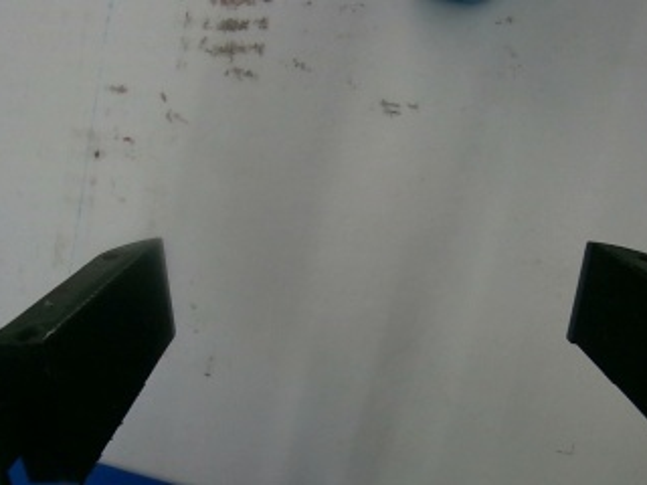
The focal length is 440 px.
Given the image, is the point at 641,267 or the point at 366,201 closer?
the point at 641,267

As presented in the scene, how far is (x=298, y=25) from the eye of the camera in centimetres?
19.4

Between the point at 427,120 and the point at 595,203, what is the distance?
0.078 meters

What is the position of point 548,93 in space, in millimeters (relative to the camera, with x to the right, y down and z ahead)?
(95, -62, 183)

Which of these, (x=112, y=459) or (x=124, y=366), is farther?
(x=112, y=459)

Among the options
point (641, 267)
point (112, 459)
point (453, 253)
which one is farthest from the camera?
point (112, 459)

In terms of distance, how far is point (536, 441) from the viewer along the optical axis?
7.41 inches

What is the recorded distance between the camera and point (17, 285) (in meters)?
0.214

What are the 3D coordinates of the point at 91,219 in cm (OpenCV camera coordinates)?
(-11.0, -1.1, 20.8)

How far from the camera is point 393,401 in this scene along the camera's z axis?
0.195 metres

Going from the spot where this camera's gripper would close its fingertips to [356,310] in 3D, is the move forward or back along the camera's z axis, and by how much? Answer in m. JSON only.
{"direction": "forward", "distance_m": 0.081}

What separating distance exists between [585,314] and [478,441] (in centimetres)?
13.0

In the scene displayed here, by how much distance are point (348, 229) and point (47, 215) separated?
0.145 m

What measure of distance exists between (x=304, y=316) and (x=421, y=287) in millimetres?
53

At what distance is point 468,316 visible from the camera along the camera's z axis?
19.0cm

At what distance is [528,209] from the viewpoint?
0.185m

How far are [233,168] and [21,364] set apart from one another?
0.147m

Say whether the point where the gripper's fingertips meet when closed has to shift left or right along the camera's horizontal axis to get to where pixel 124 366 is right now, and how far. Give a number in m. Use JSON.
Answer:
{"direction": "left", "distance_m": 0.047}

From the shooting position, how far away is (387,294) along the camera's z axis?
193 millimetres

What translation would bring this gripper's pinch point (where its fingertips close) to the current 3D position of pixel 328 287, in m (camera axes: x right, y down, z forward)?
(-0.008, 0.013, 0.083)

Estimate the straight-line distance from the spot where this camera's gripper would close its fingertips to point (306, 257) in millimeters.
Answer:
85

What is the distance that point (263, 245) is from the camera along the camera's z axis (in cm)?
19.9

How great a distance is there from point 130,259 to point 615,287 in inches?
3.54

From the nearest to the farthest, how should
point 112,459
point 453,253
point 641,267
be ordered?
point 641,267, point 453,253, point 112,459

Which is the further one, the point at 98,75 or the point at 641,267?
the point at 98,75

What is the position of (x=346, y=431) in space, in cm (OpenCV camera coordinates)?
(1.0, 8.5, 19.7)

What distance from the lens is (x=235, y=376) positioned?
20.2 centimetres
